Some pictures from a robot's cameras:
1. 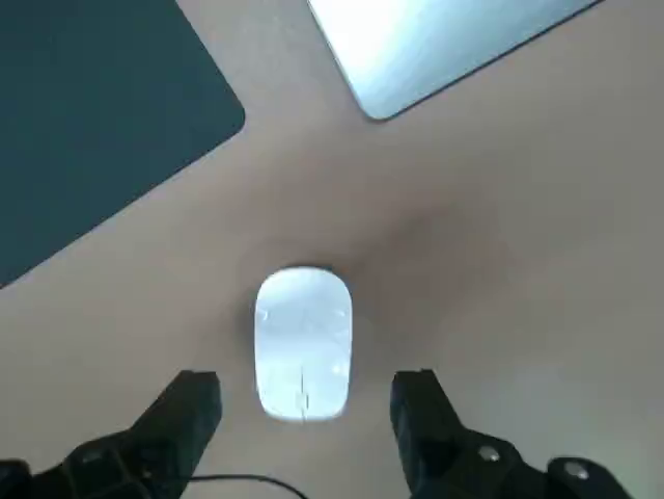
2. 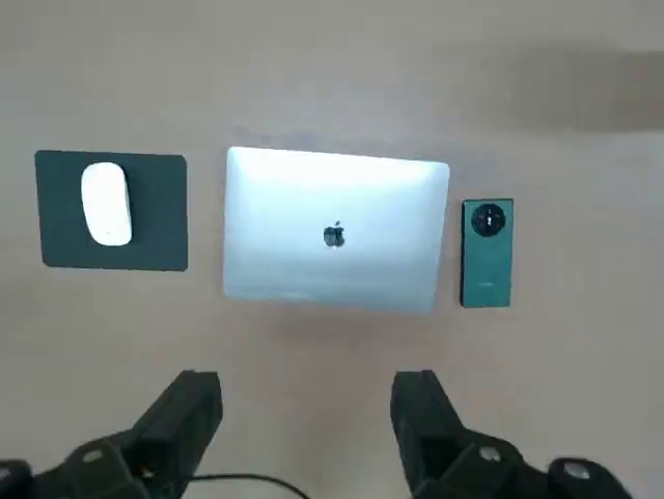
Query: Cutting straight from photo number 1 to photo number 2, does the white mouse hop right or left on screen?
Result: Left.
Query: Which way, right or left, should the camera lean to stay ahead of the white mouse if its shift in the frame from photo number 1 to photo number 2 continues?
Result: Left.
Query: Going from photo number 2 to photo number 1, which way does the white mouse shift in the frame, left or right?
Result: Right.
